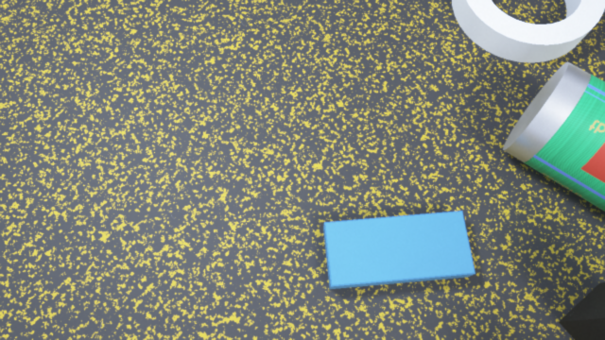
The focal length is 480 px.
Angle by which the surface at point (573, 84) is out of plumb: 85°
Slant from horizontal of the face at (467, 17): 90°
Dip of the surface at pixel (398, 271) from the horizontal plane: 0°
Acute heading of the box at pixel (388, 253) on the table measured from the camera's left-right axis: 5°
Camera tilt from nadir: 20°
